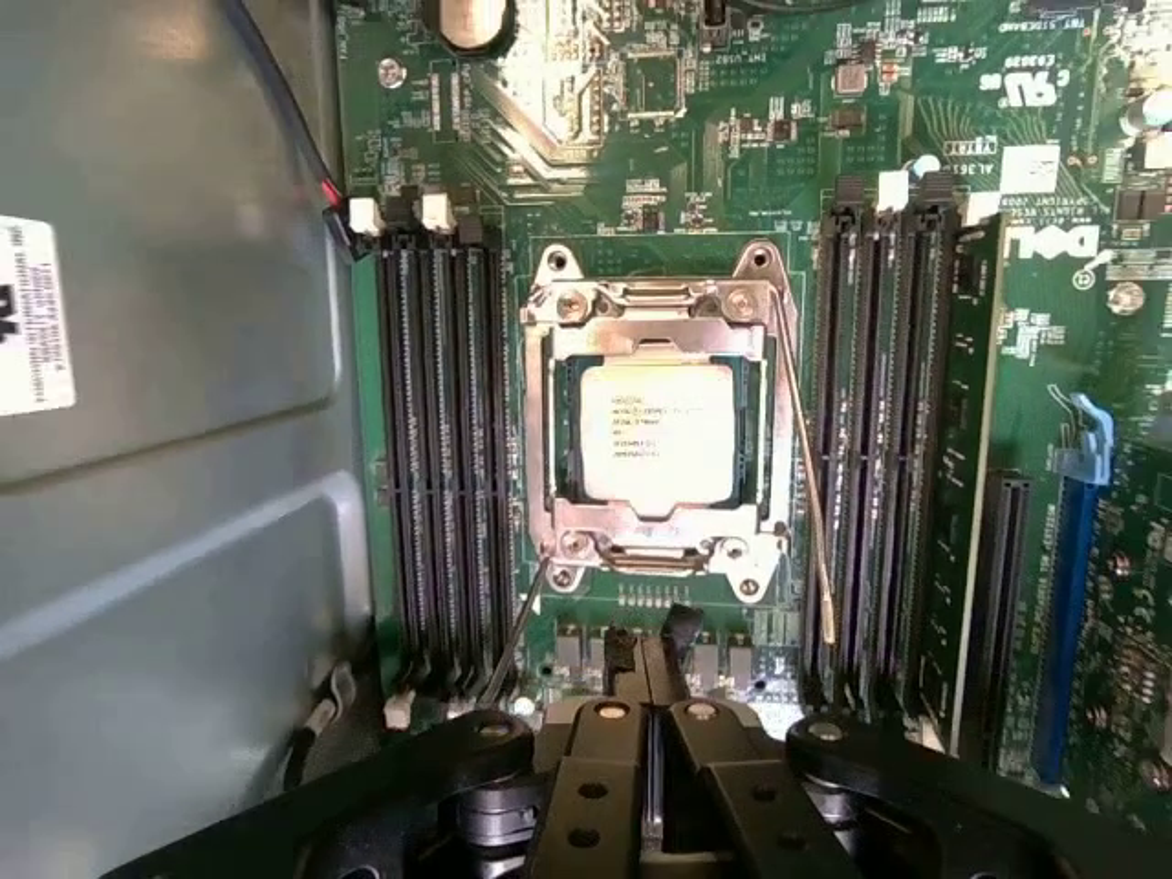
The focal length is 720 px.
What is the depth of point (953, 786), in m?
0.09
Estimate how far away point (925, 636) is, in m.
0.20
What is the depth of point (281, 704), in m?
0.19
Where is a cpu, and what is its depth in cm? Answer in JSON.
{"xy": [654, 434], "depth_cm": 20.1}
